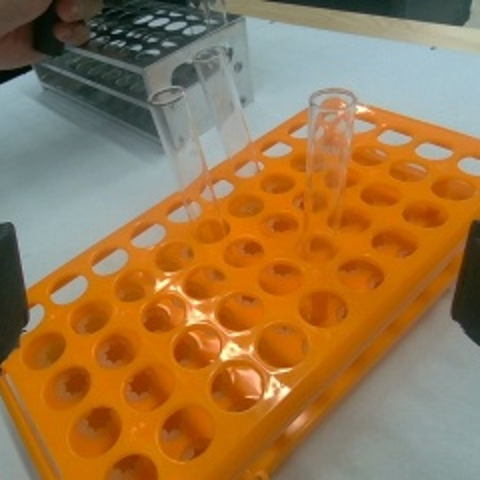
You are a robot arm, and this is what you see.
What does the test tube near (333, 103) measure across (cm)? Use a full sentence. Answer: To fit around the test tube near (333, 103), the fingers should spread 1.3 centimeters.
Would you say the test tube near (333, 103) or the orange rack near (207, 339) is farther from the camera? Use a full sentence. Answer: Measured from the camera, the farther of the test tube near (333, 103) and the orange rack near (207, 339) is the orange rack.
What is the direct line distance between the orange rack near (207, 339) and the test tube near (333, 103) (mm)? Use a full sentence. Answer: A straight line from the orange rack near (207, 339) to the test tube near (333, 103) would be 96 millimeters long.
